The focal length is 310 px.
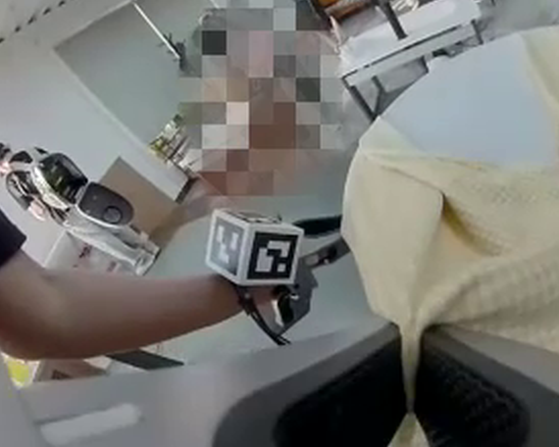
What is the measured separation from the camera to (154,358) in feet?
4.46

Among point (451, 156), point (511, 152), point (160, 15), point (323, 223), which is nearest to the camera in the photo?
point (511, 152)

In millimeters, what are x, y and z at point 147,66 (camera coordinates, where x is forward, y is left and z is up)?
(4237, 1983, 2064)

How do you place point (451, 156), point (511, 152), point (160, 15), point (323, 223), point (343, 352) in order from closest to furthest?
point (343, 352)
point (511, 152)
point (451, 156)
point (323, 223)
point (160, 15)

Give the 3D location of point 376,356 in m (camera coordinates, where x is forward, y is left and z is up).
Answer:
(0.088, -0.026, -0.041)

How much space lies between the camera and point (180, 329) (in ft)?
1.25

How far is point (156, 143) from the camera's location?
422.4 cm

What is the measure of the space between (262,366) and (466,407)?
0.06m

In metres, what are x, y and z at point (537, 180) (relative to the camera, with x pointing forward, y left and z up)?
(0.199, -0.217, 0.032)

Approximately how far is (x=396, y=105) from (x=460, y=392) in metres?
0.47

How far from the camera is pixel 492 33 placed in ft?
6.18

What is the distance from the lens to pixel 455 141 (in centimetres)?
31.4

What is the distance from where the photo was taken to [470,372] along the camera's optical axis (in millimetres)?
69

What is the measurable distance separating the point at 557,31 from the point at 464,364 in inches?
20.33

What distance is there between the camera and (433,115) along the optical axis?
37.4cm

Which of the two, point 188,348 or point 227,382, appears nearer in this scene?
point 227,382

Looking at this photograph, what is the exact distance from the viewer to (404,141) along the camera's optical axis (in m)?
0.38

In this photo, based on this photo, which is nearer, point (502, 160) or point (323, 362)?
point (323, 362)

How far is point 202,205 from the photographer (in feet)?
10.62

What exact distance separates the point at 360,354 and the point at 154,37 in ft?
17.62

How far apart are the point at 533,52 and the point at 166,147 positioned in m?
4.51

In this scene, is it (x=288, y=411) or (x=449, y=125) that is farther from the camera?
(x=449, y=125)

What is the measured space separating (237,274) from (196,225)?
108.30 inches
